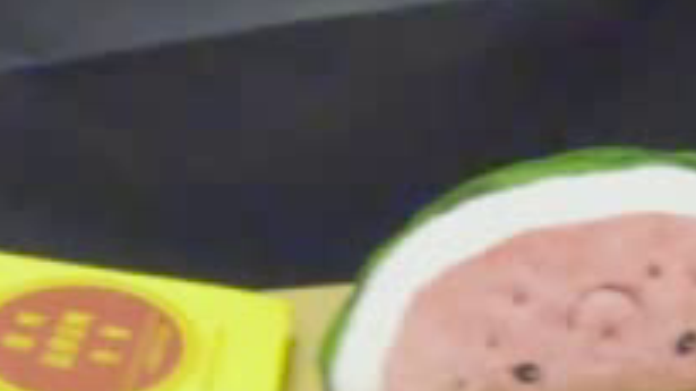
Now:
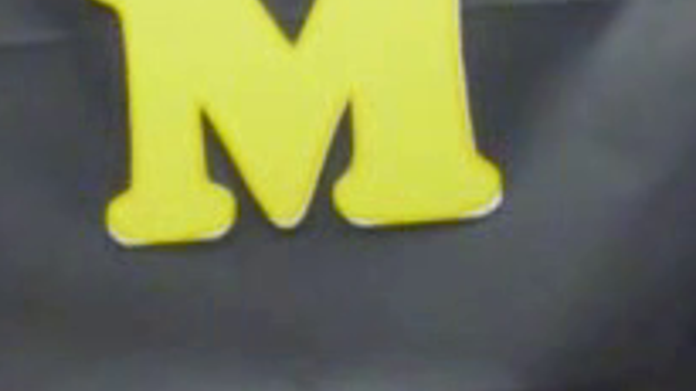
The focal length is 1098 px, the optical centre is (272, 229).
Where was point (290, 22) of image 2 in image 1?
out of view
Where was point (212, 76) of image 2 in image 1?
out of view
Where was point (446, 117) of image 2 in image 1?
out of view
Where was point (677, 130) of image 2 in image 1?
out of view
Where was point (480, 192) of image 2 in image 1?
out of view
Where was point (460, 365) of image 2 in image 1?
out of view
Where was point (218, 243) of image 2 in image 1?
out of view
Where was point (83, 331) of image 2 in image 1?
out of view
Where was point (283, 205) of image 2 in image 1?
out of view
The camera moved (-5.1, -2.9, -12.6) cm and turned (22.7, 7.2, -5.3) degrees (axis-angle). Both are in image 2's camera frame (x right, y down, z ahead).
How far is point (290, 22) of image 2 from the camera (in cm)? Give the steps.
In image 1: out of view, so can't triangulate
Depth: about 97.1 cm
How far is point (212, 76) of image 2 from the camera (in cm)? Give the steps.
In image 1: out of view, so can't triangulate
Depth: about 97.4 cm
